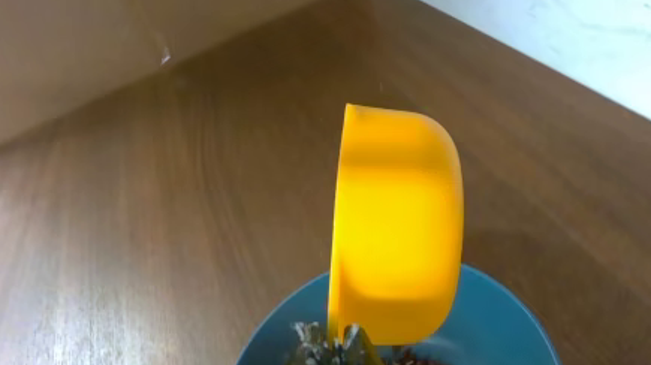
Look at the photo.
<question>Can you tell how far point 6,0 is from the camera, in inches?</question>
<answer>30.3</answer>
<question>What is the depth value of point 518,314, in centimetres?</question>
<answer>24.1</answer>
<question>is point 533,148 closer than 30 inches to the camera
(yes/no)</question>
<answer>yes</answer>
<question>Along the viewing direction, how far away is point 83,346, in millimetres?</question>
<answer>458</answer>
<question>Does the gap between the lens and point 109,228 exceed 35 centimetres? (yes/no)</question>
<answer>yes</answer>
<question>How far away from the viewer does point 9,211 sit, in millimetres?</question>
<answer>687</answer>
